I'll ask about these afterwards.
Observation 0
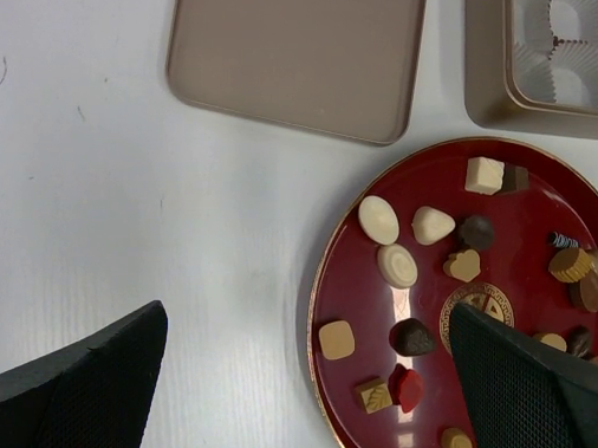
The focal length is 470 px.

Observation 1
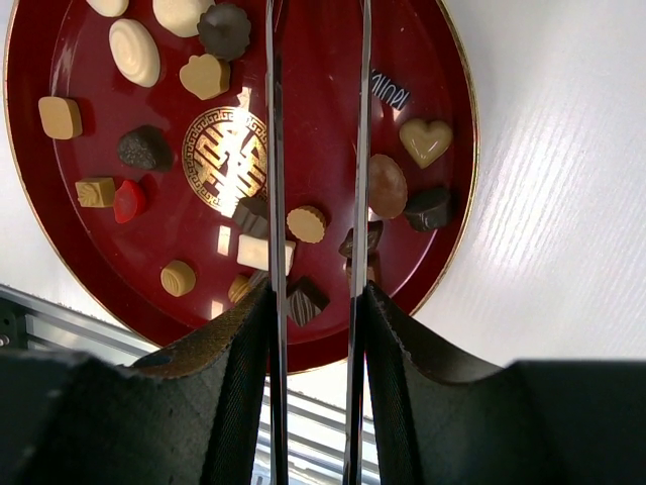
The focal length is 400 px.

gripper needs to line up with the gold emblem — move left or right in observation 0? right
